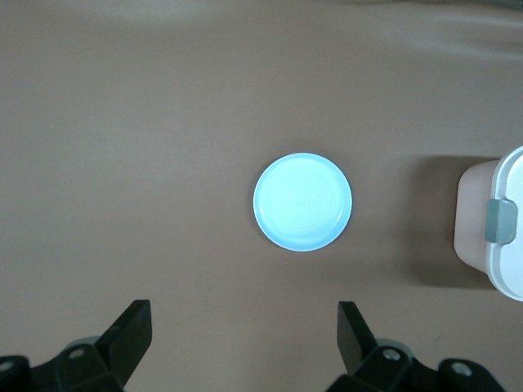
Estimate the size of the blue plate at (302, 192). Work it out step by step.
Physical size ≈ 18.7 cm
Edges: (302, 153), (302, 251)
Apparent size = 251 - 153 = 98 px
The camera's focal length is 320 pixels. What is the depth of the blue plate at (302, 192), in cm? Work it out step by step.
Depth = focal length * physical size / apparent size = 320 * 18.7 / 98 = 61.1 cm
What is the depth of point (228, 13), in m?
0.604
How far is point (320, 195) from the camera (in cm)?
61.3
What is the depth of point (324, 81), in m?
0.608
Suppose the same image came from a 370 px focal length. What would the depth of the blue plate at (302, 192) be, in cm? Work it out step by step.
Depth = focal length * physical size / apparent size = 370 * 18.7 / 98 = 70.6 cm
